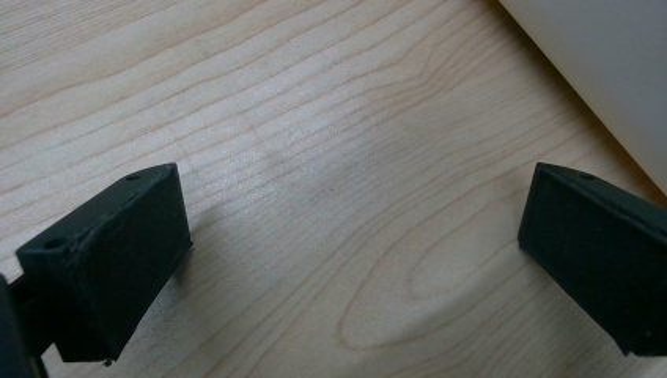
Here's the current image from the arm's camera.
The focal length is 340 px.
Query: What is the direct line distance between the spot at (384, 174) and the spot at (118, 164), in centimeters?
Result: 8.2
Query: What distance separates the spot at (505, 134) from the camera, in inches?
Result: 4.4
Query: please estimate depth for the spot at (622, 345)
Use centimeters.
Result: 6.4
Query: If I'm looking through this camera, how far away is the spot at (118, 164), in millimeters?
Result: 104
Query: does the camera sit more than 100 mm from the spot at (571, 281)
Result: no
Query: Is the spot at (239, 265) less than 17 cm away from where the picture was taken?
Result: yes
